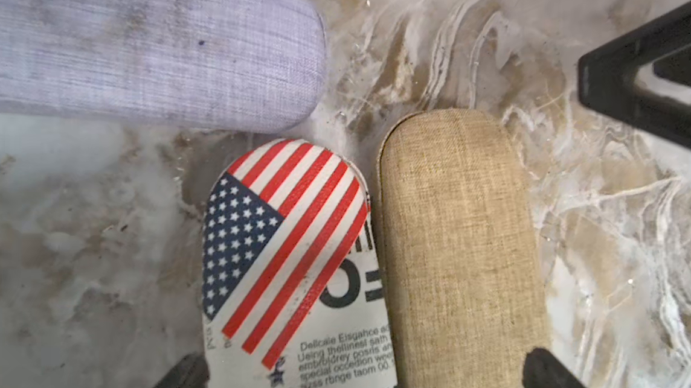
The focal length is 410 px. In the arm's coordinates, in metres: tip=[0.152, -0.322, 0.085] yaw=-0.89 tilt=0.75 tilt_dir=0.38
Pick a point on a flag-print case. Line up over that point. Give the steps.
Flag-print case: at (299, 351)
Going straight down, the gripper lands at: (328, 336)
Offset right in the image ≈ -0.010 m
Offset up in the image ≈ -0.004 m
Image right, in the arm's axes = (cos(yaw), sin(yaw)) = (cos(-0.89), sin(-0.89)) = (0.629, -0.777)
Image up, in the arm's axes = (-sin(yaw), cos(yaw)) = (0.777, 0.629)
Move = offset right × image right + offset up × image up = -0.010 × (0.629, -0.777) + (-0.004) × (0.777, 0.629) = (-0.009, 0.005) m
New position = tip + move = (0.152, -0.322) + (-0.009, 0.005) = (0.143, -0.317) m
Length of the move = √((-0.009)² + 0.005²) = 0.010 m
Already lined up (within 0.02 m)? 0.010 < 0.02, so yes
